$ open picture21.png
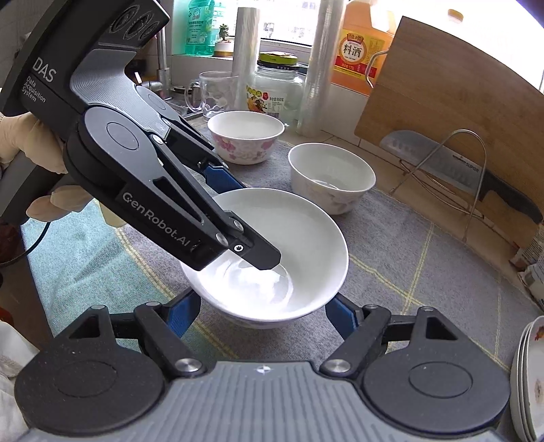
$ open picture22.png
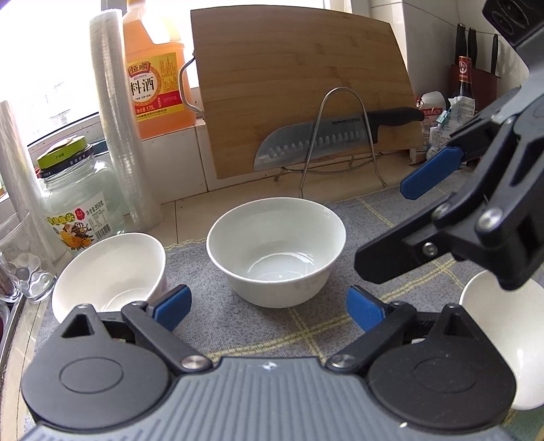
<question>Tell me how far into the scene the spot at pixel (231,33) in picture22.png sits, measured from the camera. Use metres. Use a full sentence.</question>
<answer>The camera's distance to the spot at pixel (231,33) in picture22.png comes out to 0.259 meters.</answer>
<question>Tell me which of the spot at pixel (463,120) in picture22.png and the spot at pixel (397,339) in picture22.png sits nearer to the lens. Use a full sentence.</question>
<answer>From the camera's viewpoint, the closer of the spot at pixel (463,120) in picture22.png and the spot at pixel (397,339) in picture22.png is the spot at pixel (397,339) in picture22.png.</answer>
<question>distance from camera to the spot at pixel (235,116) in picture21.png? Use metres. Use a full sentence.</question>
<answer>The range from the camera to the spot at pixel (235,116) in picture21.png is 0.374 meters.</answer>
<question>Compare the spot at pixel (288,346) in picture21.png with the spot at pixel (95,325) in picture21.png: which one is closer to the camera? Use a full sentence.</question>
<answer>When the spot at pixel (288,346) in picture21.png and the spot at pixel (95,325) in picture21.png are compared by distance to the camera, the closer is the spot at pixel (95,325) in picture21.png.</answer>
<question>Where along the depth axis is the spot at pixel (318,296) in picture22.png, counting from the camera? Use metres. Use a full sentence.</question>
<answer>The spot at pixel (318,296) in picture22.png appears at a camera distance of 0.204 meters.</answer>
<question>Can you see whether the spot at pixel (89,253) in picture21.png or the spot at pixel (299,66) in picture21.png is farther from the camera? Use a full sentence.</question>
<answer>Comparing how far the spot at pixel (89,253) in picture21.png and the spot at pixel (299,66) in picture21.png are from the camera, the farther is the spot at pixel (299,66) in picture21.png.</answer>
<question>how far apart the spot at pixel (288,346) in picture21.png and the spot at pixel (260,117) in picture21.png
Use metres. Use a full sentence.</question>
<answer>Going straight from the spot at pixel (288,346) in picture21.png to the spot at pixel (260,117) in picture21.png covers 0.334 meters.</answer>
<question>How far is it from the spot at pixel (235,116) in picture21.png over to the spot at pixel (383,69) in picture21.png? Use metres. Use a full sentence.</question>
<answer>Going straight from the spot at pixel (235,116) in picture21.png to the spot at pixel (383,69) in picture21.png covers 0.256 meters.</answer>
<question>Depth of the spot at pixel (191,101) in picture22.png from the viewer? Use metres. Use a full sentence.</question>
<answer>The distance between the lens and the spot at pixel (191,101) in picture22.png is 0.332 meters.</answer>
